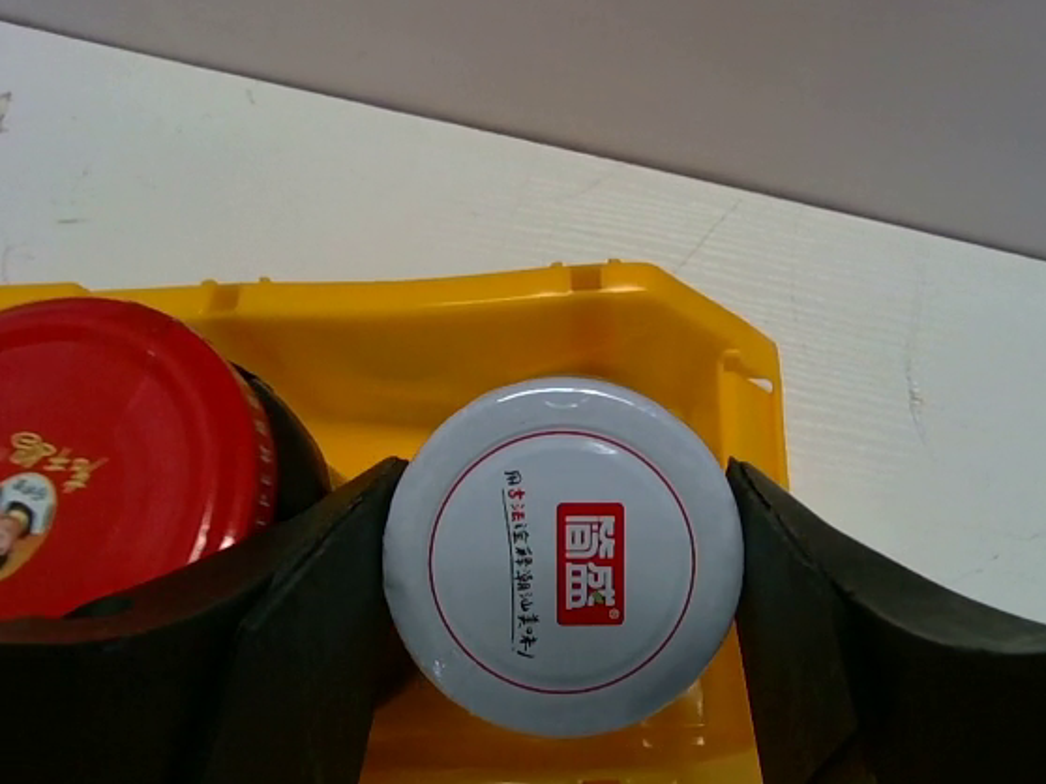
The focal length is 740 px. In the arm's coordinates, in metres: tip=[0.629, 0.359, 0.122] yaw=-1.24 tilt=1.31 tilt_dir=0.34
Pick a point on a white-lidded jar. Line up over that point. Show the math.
White-lidded jar: pixel (565, 535)
Where the gripper would land: (569, 479)
Offset right in the image ≈ 0.002 m
Offset up in the image ≈ -0.020 m
Image right, in the arm's axes = (cos(yaw), sin(yaw)) = (cos(-1.24), sin(-1.24)) = (0.325, -0.946)
Image up, in the arm's axes = (-sin(yaw), cos(yaw)) = (0.946, 0.325)
Move = offset right × image right + offset up × image up = 0.002 × (0.325, -0.946) + (-0.020) × (0.946, 0.325) = (-0.018, -0.008) m
Goal = tip + move = (0.629, 0.359) + (-0.018, -0.008) = (0.611, 0.351) m
Distance to move = √((-0.018)² + (-0.008)²) = 0.01970 m
Already lined up (within 0.02 m)? 0.01970 < 0.02, so yes
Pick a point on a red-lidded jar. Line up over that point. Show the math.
Red-lidded jar: pixel (135, 441)
Where the gripper would land: (569, 479)
Offset right in the image ≈ -0.056 m
Offset up in the image ≈ -0.012 m, ignoring height (the point only appears above the landing spot because of the viewpoint)
Image right, in the arm's axes = (cos(yaw), sin(yaw)) = (cos(-1.24), sin(-1.24)) = (0.325, -0.946)
Image up, in the arm's axes = (-sin(yaw), cos(yaw)) = (0.946, 0.325)
Move = offset right × image right + offset up × image up = -0.056 × (0.325, -0.946) + (-0.012) × (0.946, 0.325) = (-0.030, 0.049) m
Goal = tip + move = (0.629, 0.359) + (-0.030, 0.049) = (0.599, 0.408) m
Distance to move = √((-0.030)² + 0.049²) = 0.057 m
Already lined up (within 0.02 m)? 0.057 ≥ 0.02, so no
